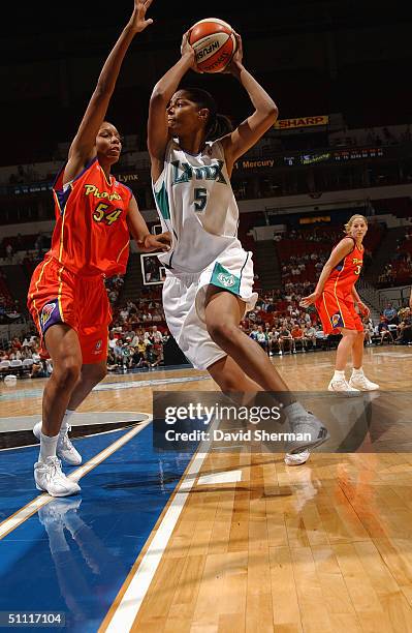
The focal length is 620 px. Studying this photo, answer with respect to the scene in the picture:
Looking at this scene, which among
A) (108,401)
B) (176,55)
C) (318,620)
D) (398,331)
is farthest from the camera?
(176,55)

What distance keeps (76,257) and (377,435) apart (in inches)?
98.2

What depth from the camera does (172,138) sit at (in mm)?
3799

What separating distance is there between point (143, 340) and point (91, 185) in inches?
661

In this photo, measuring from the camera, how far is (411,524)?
2402 millimetres

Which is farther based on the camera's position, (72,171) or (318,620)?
(72,171)

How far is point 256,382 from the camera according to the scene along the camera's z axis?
3342 millimetres

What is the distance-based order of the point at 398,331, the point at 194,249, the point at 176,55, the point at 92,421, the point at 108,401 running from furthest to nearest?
1. the point at 176,55
2. the point at 398,331
3. the point at 108,401
4. the point at 92,421
5. the point at 194,249

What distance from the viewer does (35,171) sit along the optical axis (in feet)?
112

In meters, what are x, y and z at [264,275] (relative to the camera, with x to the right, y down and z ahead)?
(2.86, -1.98, 30.14)

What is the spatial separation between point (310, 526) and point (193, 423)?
363 centimetres

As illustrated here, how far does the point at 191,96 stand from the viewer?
143 inches

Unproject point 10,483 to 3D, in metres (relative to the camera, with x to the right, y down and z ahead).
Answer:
(-1.23, 1.05, 3.92)

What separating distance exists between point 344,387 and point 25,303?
79.8 feet

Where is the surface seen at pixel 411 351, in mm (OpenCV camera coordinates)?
(5116, 861, 15445)

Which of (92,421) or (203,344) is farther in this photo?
(92,421)

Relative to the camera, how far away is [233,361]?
3.63 metres

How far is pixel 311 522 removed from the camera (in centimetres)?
254

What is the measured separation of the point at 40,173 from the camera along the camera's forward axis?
33.9 metres

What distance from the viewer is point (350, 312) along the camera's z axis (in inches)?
296

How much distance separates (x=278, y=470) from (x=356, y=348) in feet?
13.4

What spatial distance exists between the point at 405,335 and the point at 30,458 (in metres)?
16.1
